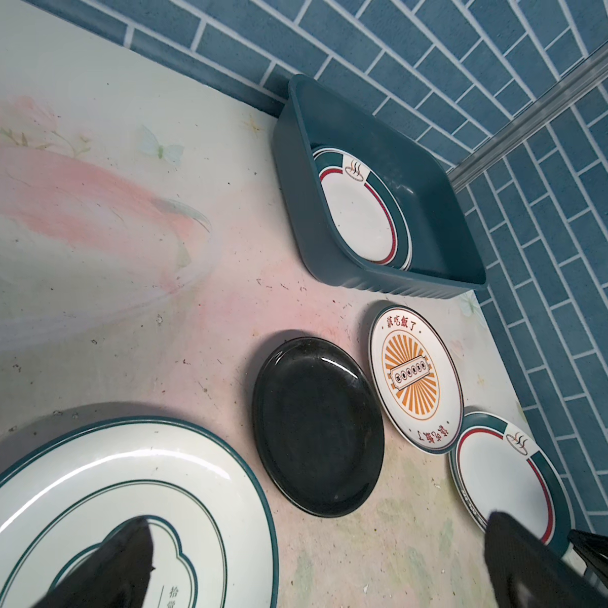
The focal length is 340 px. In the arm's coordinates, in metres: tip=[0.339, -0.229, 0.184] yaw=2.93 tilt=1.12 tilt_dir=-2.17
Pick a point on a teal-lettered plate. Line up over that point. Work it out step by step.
Teal-lettered plate: pixel (156, 469)
Where the gripper would land: (140, 539)
Error right in the picture ≈ -0.002 m
Error up in the picture ≈ 0.036 m
Picture right, in the arm's axes = (cos(yaw), sin(yaw)) = (cos(2.93), sin(2.93)) = (-0.978, 0.210)
Picture up, in the arm's axes = (-sin(yaw), cos(yaw)) = (-0.210, -0.978)
Move = error right × picture right + error up × picture up = -0.002 × (-0.978, 0.210) + 0.036 × (-0.210, -0.978) = (-0.006, -0.036) m
Target = tip + move = (0.339, -0.229) + (-0.006, -0.036) = (0.333, -0.265) m
Distance to move = √((-0.006)² + (-0.036)²) = 0.036 m
Lined up before the move (within 0.02 m)? 0.036 ≥ 0.02, so no
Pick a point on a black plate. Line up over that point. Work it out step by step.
Black plate: pixel (318, 429)
Where the gripper would land: (140, 539)
Error right in the picture ≈ 0.132 m
Error up in the picture ≈ 0.082 m
Picture right, in the arm's axes = (cos(yaw), sin(yaw)) = (cos(2.93), sin(2.93)) = (-0.978, 0.210)
Picture up, in the arm's axes = (-sin(yaw), cos(yaw)) = (-0.210, -0.978)
Move = error right × picture right + error up × picture up = 0.132 × (-0.978, 0.210) + 0.082 × (-0.210, -0.978) = (-0.146, -0.052) m
Target = tip + move = (0.339, -0.229) + (-0.146, -0.052) = (0.193, -0.281) m
Distance to move = √((-0.146)² + (-0.052)²) = 0.155 m
Lined up before the move (within 0.02 m)? 0.155 ≥ 0.02, so no
